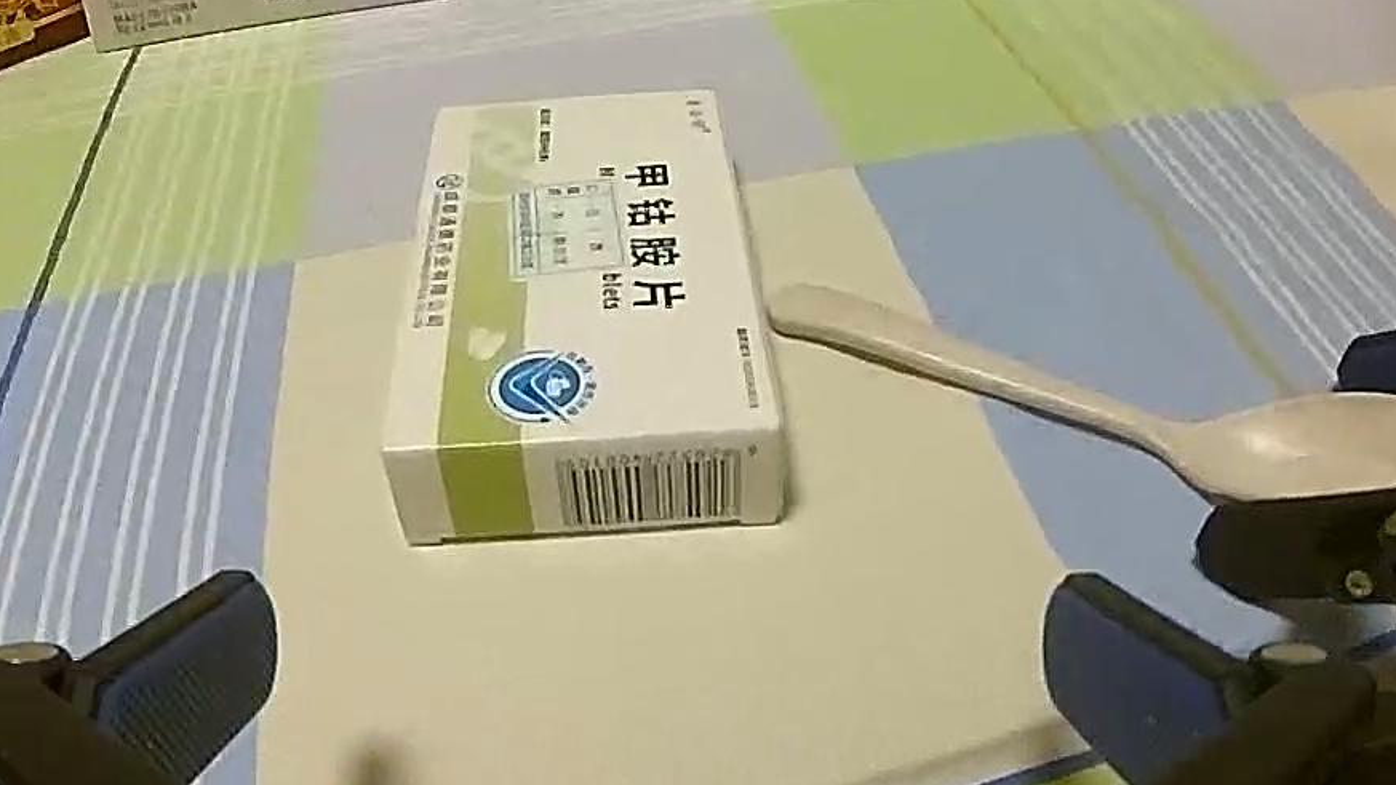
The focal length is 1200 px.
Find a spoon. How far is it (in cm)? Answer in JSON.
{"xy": [1339, 442], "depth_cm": 20.2}
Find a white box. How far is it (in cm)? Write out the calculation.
Location: (584, 370)
Edge pixels: (402, 326), (760, 304)
Apparent size = √((760 - 402)² + (326 - 304)²) = 359 px
True size ≈ 6.8 cm
Distance from the camera = focal length × true size / apparent size = 1200 × 6.8 / 359 = 22.7 cm
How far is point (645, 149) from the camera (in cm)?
26.8
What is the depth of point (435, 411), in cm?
20.5
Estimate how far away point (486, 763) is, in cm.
17.8
